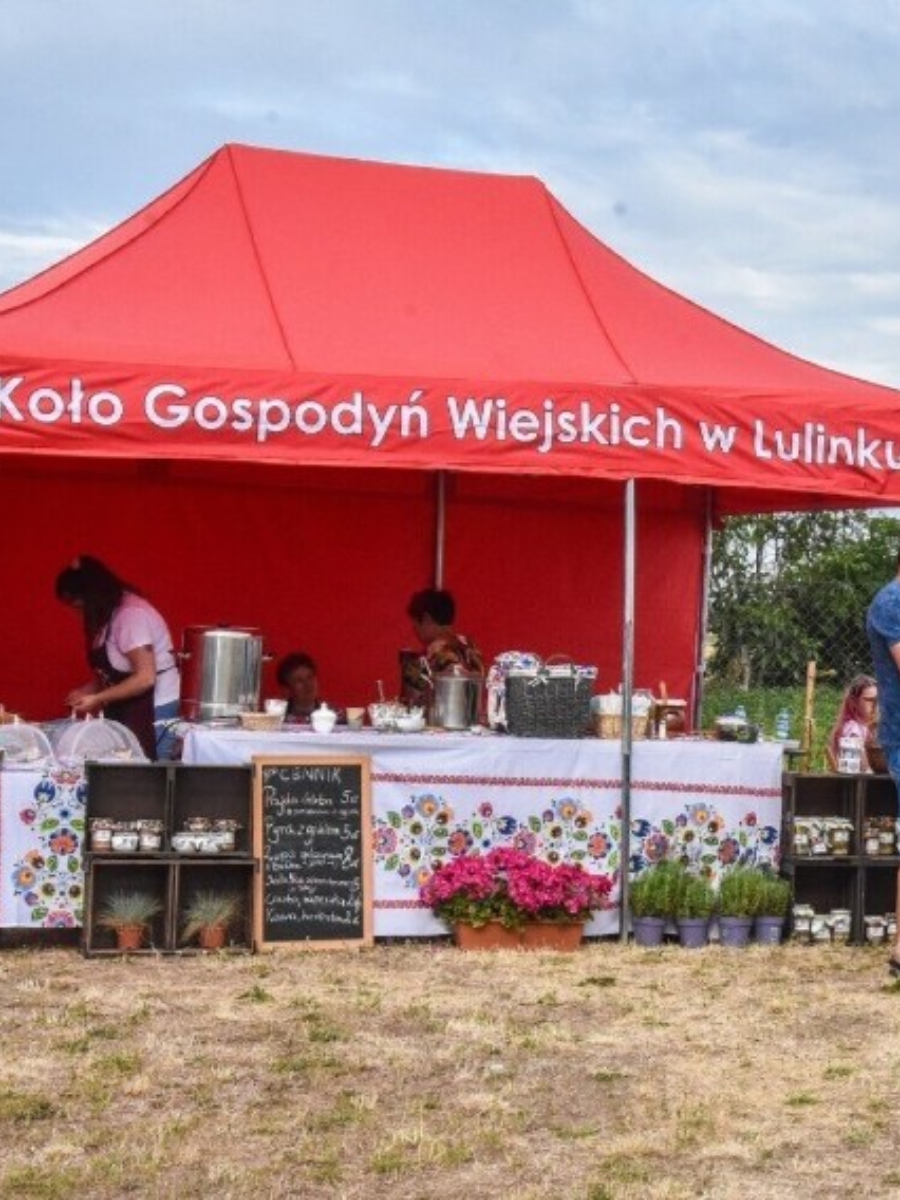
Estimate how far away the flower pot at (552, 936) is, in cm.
973.4
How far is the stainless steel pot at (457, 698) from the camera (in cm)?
993.0
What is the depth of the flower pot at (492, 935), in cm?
963.3
